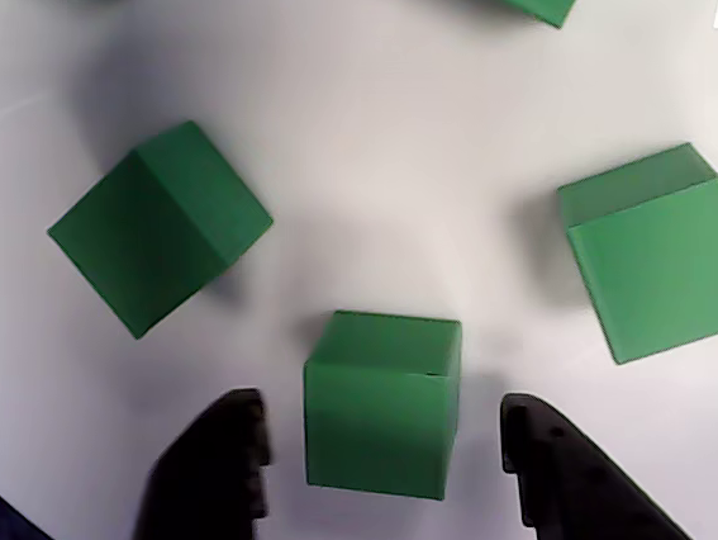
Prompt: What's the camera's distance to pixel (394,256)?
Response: 4.4 inches.

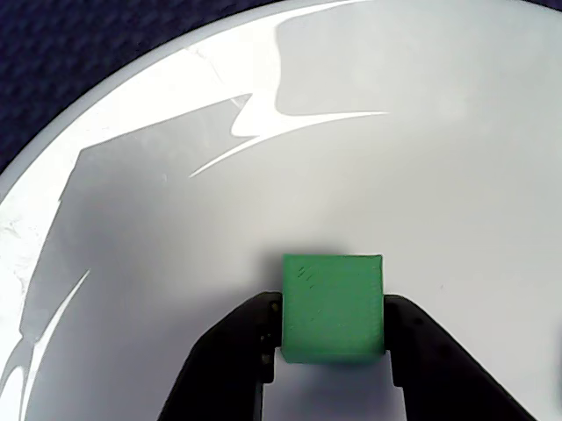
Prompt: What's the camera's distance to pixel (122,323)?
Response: 4.4 inches.

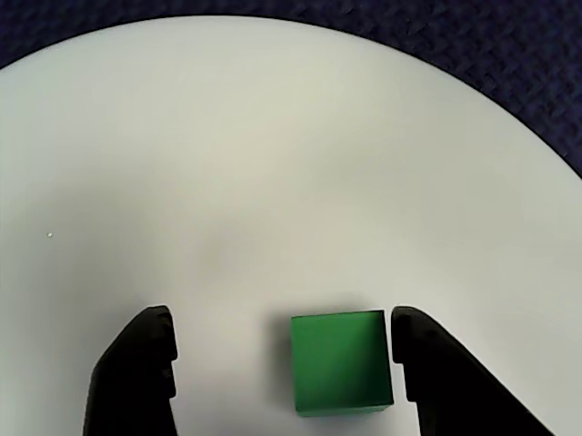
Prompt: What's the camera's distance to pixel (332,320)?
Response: 4.3 inches.

